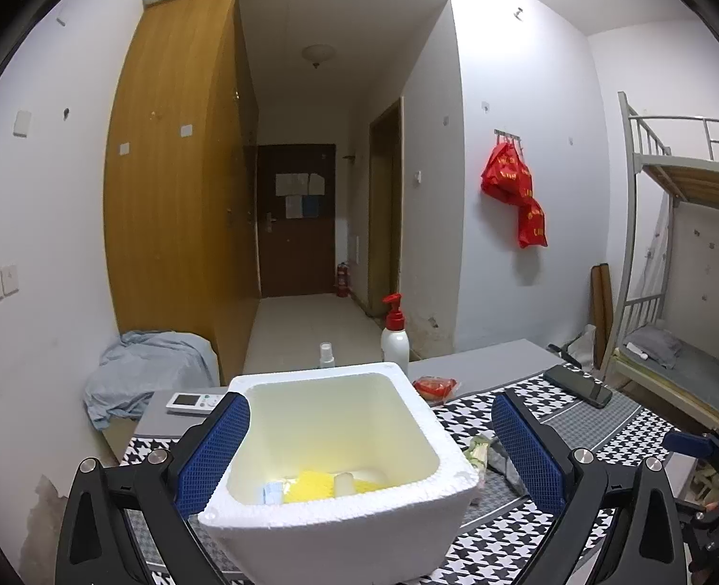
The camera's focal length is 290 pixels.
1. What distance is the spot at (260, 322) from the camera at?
9.8 ft
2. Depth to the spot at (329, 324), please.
9.7 ft
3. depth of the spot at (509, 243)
5.0 ft
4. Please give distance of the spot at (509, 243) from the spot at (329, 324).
6.4 ft
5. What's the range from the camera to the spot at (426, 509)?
0.4 ft
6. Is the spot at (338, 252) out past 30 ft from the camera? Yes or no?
No
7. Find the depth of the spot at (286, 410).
0.9 ft
